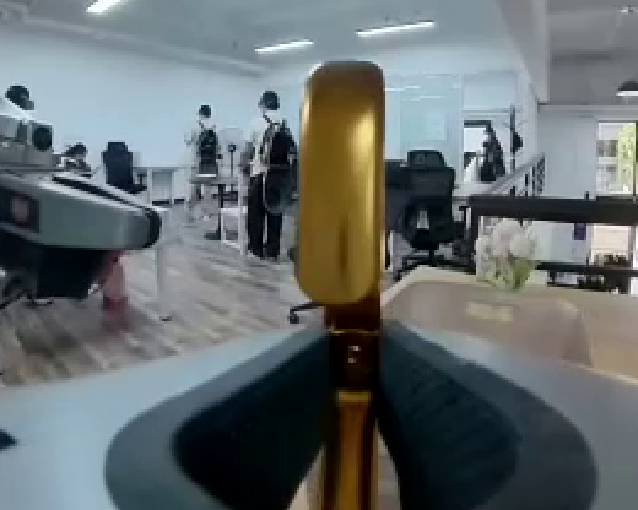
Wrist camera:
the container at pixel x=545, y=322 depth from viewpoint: 0.493 meters
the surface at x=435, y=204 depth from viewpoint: 2.906 meters
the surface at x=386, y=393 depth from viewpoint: 0.110 meters
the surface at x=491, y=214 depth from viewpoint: 1.249 meters
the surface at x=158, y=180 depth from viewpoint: 5.981 meters
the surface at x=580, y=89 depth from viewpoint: 4.969 meters
